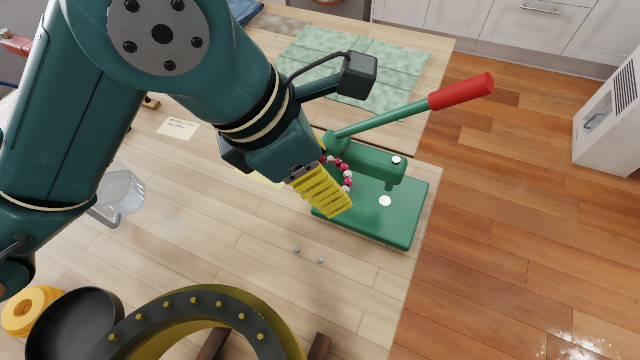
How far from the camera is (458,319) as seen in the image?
4.039 ft

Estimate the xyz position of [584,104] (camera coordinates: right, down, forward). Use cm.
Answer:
(162.1, -46.3, 183.7)

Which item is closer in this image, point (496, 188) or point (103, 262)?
point (103, 262)

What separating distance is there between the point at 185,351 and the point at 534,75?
2.44 m

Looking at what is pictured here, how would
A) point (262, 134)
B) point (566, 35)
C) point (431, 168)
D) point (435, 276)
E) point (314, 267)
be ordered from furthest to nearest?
point (566, 35) → point (435, 276) → point (431, 168) → point (314, 267) → point (262, 134)

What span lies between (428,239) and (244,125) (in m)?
1.38

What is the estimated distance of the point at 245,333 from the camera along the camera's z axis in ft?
1.00

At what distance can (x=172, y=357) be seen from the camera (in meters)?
0.50

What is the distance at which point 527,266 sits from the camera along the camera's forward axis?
133.2cm

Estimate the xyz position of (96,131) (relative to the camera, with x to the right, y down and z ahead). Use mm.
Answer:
(-171, -37, 229)

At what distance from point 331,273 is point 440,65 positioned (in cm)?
68.3

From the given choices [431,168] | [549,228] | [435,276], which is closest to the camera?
[431,168]

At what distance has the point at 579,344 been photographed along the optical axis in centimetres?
116.3

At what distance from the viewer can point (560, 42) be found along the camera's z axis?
1811mm

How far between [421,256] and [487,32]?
154.7cm

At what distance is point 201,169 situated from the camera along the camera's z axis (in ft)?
2.34

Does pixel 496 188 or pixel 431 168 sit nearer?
pixel 431 168

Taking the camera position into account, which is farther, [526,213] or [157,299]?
[526,213]

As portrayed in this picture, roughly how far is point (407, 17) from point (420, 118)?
1.66 m

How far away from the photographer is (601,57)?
178.4cm

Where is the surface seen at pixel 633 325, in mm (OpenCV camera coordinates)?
(1243, 577, 1189)

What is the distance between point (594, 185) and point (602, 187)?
0.116 feet

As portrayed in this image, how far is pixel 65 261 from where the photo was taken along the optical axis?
23.82 inches
